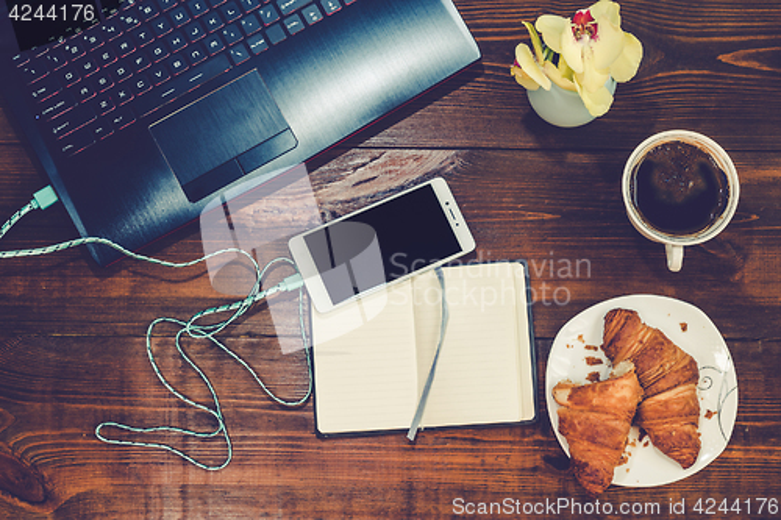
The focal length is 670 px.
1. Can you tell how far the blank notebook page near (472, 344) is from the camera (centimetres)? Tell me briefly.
The camera is 60.6 centimeters from the blank notebook page near (472, 344).
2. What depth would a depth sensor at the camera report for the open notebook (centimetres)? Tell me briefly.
The open notebook sits about 60.6 centimeters away.
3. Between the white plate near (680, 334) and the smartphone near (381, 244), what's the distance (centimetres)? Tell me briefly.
27.4 centimeters
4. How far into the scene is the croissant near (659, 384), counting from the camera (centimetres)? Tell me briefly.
Roughly 57.7 centimeters.
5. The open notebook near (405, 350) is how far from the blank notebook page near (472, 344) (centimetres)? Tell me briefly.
6.1 centimeters or so.
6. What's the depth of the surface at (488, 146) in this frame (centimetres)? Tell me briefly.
The depth is 61.3 centimeters.
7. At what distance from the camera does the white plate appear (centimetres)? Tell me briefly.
Estimated at 58.7 centimeters.
